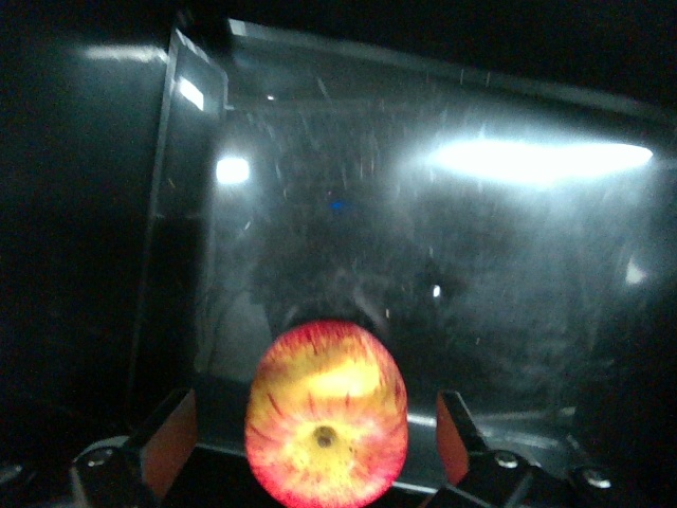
What distance is the spot at pixel [124, 123] from the camera at? Roughly is fine. Tell me briefly.
Answer:
Maybe 166 mm.
What distance is the spot at pixel [461, 248] from the camera at? Roughly is fine. Tell me briefly.
Answer:
Maybe 204 mm.
What distance is the spot at pixel [185, 416] from the camera at? Roughly is fine. Tell me briefly.
Answer:
Maybe 142 mm.
What distance is the spot at pixel [384, 259] from the camera at? Roughly is fine. Tell me briefly.
Answer:
Maybe 206 mm.
